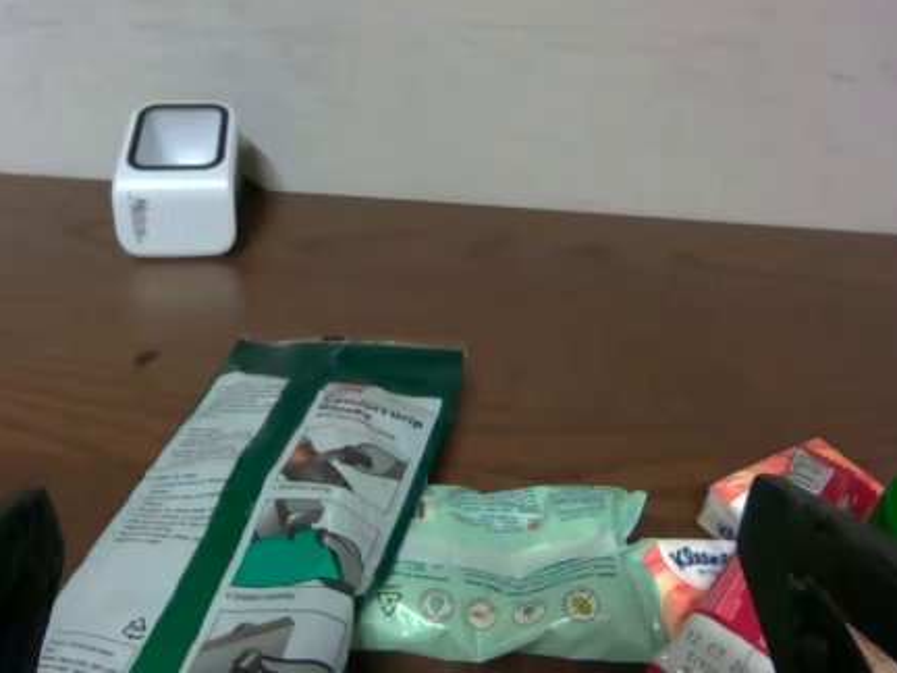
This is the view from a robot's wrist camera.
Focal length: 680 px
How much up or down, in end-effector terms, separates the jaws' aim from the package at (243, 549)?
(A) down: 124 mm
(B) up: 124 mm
(A)

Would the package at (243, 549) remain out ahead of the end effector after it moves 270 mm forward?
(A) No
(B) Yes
(A)

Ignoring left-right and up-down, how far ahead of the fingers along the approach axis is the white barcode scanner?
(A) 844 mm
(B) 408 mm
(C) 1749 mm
(B)

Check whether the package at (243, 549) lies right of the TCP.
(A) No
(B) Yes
(A)

